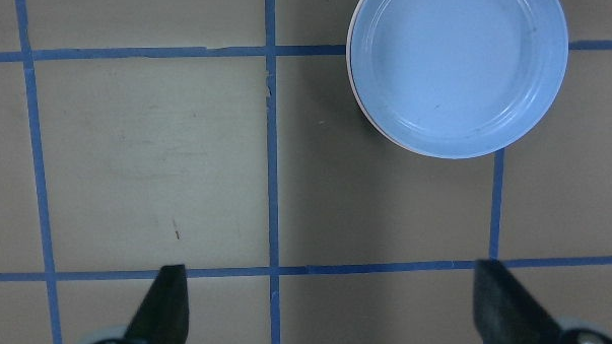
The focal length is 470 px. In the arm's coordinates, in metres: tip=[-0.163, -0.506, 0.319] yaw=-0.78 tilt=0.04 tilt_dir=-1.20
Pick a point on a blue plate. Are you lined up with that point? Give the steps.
Blue plate: pixel (458, 37)
Spot straight below the gripper: (294, 119)
Offset right in the image ~ 0.164 m
Offset up in the image ~ 0.081 m
Image right, in the arm's axes = (cos(yaw), sin(yaw)) = (cos(-0.78), sin(-0.78)) = (0.711, -0.703)
Image up, in the arm's axes = (-sin(yaw), cos(yaw)) = (0.703, 0.711)
Move = offset right * image right + offset up * image up = 0.164 * (0.711, -0.703) + 0.081 * (0.703, 0.711) = (0.174, -0.058) m
Target = tip + move = (-0.163, -0.506) + (0.174, -0.058) = (0.011, -0.564) m
Length of the move = sqrt(0.174**2 + (-0.058)**2) = 0.183 m
Lined up (within 0.02 m)? 0.183 >= 0.02, so no
